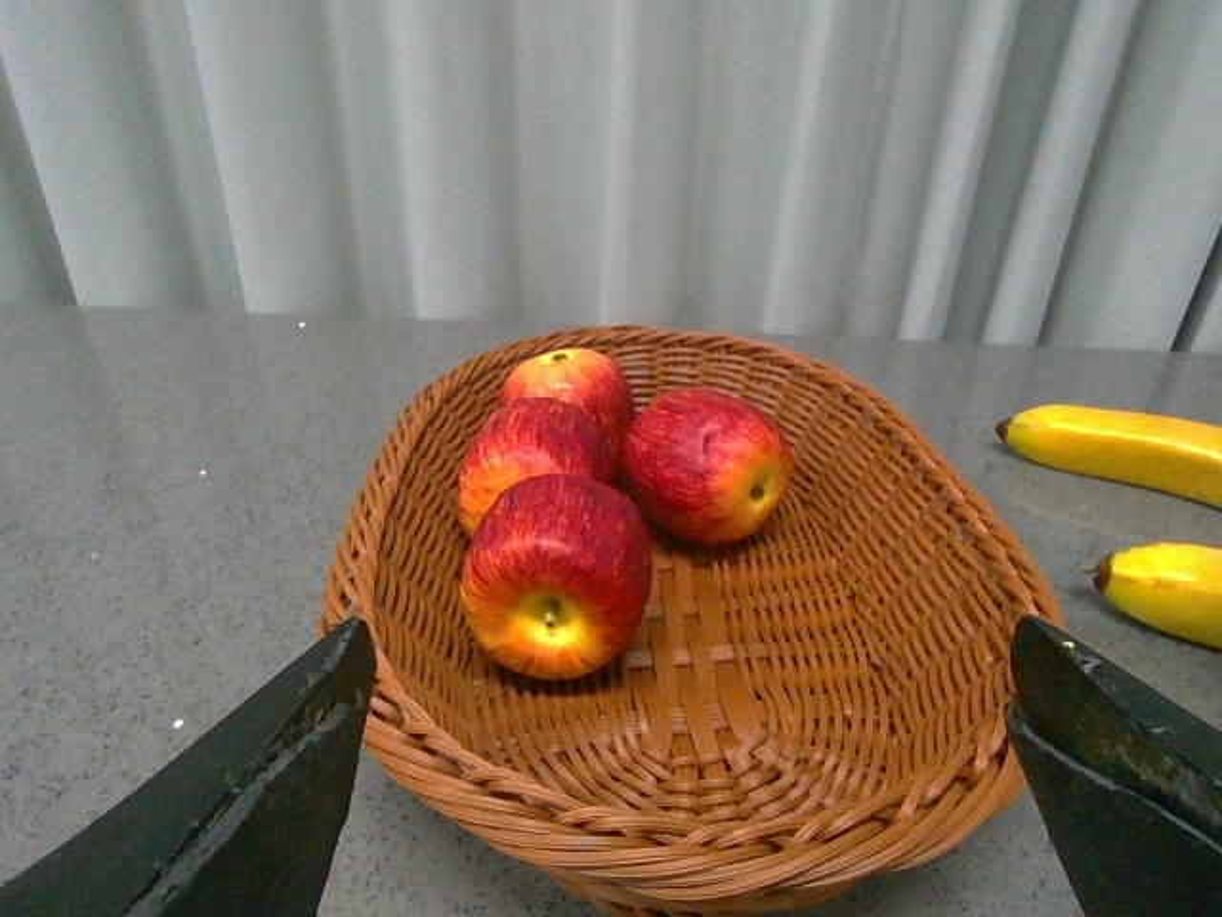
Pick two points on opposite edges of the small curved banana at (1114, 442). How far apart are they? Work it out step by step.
Physical size ≈ 4.0 cm
Edge pixels: (1106, 478), (1122, 411)
Apparent size = √((1122 - 1106)² + (478 - 411)²) = 69 px
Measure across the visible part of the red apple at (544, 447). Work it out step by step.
Physical size ≈ 6.3 cm
Edge pixels: (458, 479), (598, 427)
Apparent size = √((598 - 458)² + (479 - 427)²) = 149 px
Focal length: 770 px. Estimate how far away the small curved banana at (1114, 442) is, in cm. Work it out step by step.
Distance from the camera = focal length · physical size / apparent size = 770 · 4.0 / 69 = 44.6 cm
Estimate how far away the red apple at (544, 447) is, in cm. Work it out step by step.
Distance from the camera = focal length · physical size / apparent size = 770 · 6.3 / 149 = 32.6 cm
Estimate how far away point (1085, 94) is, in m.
0.559
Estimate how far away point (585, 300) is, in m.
0.664
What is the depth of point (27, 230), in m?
0.654
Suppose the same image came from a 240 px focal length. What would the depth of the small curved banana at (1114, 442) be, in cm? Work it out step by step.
Distance from the camera = focal length · physical size / apparent size = 240 · 4.0 / 69 = 13.9 cm
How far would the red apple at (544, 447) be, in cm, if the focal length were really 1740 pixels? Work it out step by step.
Distance from the camera = focal length · physical size / apparent size = 1740 · 6.3 / 149 = 73.6 cm
